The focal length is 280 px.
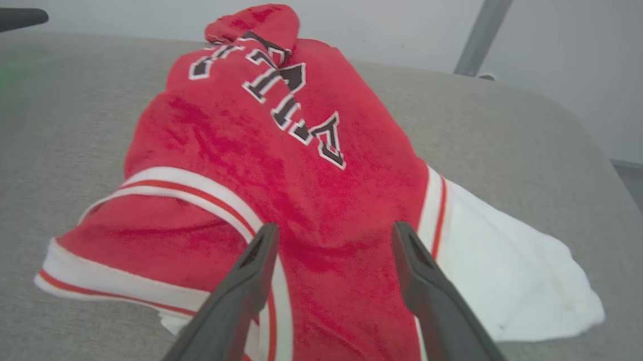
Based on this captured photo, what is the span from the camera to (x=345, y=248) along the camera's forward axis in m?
0.164

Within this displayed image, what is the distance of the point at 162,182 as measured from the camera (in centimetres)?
14.7

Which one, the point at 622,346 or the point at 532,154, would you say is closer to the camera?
the point at 622,346

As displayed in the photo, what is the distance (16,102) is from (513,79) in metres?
0.761

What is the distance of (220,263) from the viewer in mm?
140

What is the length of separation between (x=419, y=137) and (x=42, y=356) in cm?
28.8

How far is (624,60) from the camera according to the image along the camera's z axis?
503mm

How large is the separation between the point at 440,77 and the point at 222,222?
28.9 cm

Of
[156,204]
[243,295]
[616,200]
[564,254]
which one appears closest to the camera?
[243,295]

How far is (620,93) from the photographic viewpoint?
0.559 m

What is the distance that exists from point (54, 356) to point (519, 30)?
70.5 centimetres

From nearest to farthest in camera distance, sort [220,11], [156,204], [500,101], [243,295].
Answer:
[243,295], [156,204], [500,101], [220,11]

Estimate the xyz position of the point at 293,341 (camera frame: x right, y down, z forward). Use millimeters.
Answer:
(-14, 82, 141)

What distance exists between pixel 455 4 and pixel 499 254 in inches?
15.79

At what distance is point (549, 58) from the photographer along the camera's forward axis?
514 millimetres

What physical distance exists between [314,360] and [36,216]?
0.203 m

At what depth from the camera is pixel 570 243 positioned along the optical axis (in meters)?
0.194

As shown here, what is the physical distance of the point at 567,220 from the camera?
0.207m

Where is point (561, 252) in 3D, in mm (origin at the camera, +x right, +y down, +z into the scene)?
(167, 50, 185)

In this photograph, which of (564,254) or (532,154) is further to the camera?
(532,154)

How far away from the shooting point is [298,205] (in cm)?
16.5

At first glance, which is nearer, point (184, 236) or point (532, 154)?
point (184, 236)

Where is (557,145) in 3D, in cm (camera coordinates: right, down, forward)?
(23.4, -3.5, 26.5)
